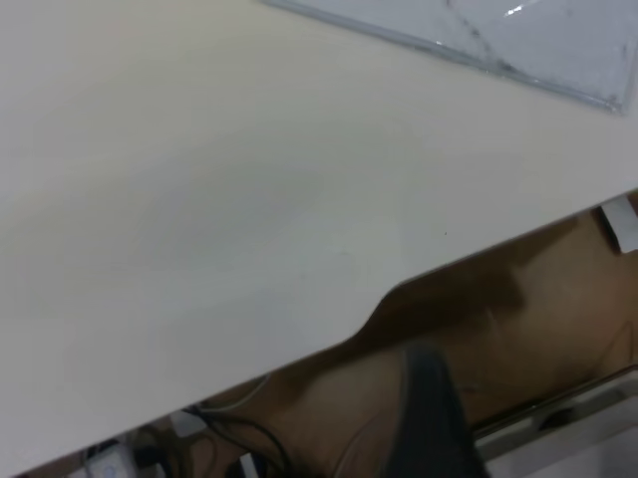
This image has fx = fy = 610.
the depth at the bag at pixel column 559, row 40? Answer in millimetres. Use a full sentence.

The distance between the lens and the bag at pixel column 559, row 40 is 500mm.

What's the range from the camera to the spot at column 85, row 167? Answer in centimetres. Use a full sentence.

The spot at column 85, row 167 is at a depth of 46.9cm.

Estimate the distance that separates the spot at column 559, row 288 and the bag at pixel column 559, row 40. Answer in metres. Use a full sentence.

The distance of the spot at column 559, row 288 from the bag at pixel column 559, row 40 is about 0.937m.

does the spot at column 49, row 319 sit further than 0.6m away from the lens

No.

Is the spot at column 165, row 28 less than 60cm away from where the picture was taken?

Yes.

